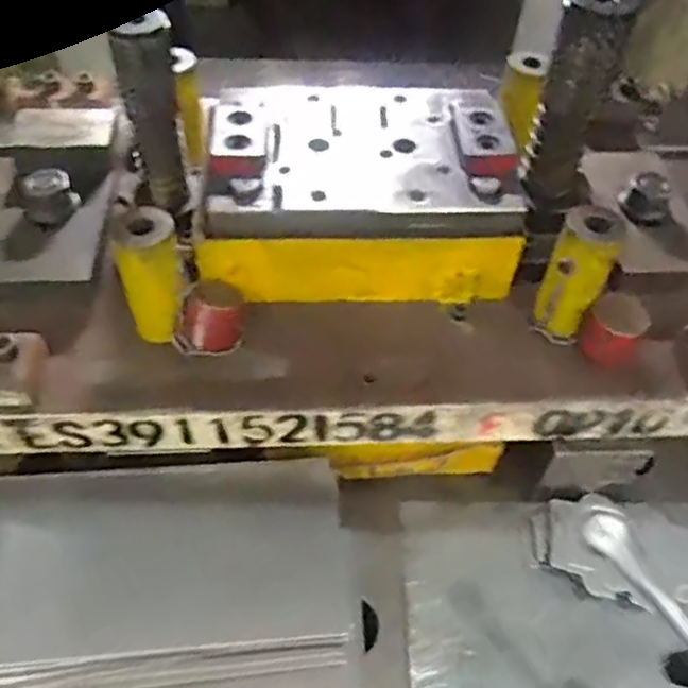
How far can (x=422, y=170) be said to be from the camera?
0.527 metres

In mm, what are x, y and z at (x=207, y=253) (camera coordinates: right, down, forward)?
(-98, -65, 514)

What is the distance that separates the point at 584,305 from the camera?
518 mm

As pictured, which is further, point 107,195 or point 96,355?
point 107,195

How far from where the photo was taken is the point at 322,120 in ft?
1.837

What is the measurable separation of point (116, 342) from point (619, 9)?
1.349 ft

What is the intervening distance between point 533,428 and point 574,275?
0.377 feet

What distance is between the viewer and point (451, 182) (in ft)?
1.697

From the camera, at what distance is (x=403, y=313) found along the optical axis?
567 millimetres

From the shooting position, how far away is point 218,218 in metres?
0.494

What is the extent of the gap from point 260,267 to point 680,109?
0.789m

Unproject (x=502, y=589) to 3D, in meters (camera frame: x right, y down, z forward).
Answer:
(0.121, 0.188, 0.551)

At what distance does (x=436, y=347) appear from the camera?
559mm

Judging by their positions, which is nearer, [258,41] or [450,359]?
[450,359]

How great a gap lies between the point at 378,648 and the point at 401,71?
1.151 meters

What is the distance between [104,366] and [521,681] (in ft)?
1.217

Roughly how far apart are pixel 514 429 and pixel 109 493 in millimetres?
290

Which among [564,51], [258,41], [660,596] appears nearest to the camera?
[660,596]

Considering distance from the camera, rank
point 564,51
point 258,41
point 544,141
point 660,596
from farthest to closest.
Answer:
point 258,41, point 544,141, point 564,51, point 660,596

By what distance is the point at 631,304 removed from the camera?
509 mm

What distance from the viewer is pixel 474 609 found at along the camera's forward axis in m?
0.542

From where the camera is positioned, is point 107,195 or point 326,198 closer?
point 326,198

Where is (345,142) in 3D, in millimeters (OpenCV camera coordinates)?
(1, -153, 548)
